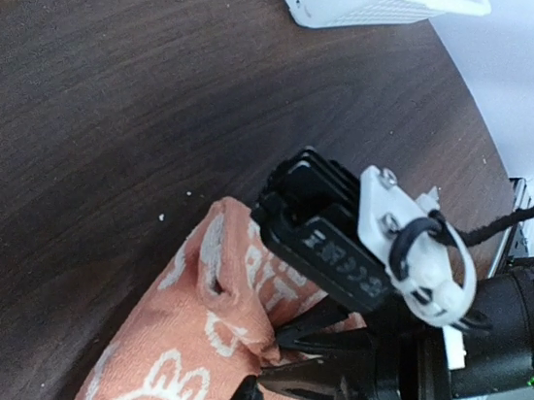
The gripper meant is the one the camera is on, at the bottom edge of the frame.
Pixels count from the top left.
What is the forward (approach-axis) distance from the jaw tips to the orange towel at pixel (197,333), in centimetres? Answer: 5.4 centimetres.
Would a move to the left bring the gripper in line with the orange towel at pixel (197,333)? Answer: Yes.
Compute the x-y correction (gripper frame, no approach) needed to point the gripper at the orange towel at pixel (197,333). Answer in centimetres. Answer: 5.1 centimetres to the left, then 2.9 centimetres down.
